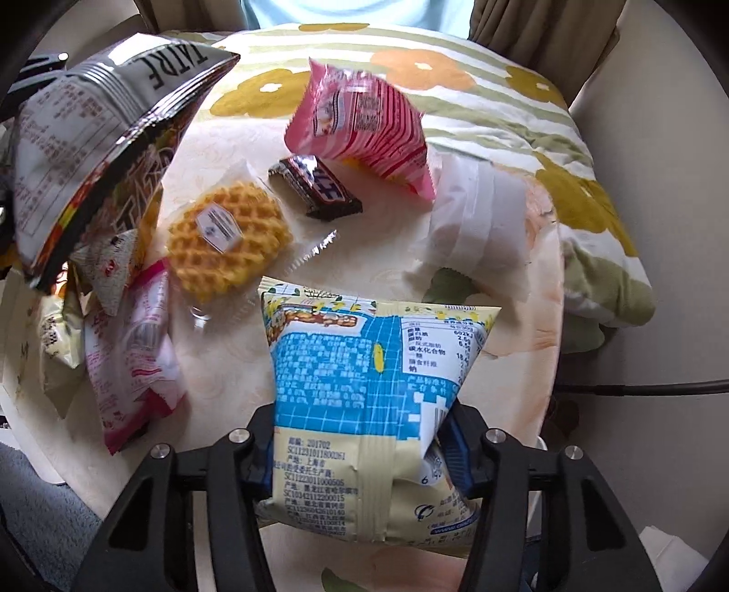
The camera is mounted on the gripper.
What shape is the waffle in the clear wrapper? Roughly round and flat
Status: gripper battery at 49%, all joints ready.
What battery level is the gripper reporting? The gripper battery is at 49%.
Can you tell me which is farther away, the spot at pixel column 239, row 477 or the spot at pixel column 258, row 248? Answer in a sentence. Between the spot at pixel column 239, row 477 and the spot at pixel column 258, row 248, the greater distance from the camera belongs to the spot at pixel column 258, row 248.
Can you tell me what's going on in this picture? A black gripper is at a packet with a blue grid design, with other wrapped snacks, including a waffle, spread over a pale table beside flowery striped fabric.
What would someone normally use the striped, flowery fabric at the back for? It looks like bedding, which is normally used to cover a bed and keep a person warm or comfortable.
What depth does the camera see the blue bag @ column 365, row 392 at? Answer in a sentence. From the viewpoint of this photo, the blue bag @ column 365, row 392 is 0.078 metres away.
